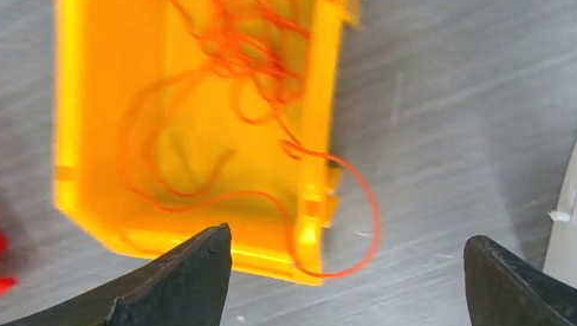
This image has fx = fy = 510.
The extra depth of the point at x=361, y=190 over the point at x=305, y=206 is 7 cm.
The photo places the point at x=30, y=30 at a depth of 32 cm.
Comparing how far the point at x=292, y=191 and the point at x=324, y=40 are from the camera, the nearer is the point at x=324, y=40.
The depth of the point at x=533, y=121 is 27 cm.
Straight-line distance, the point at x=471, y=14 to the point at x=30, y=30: 25 cm.
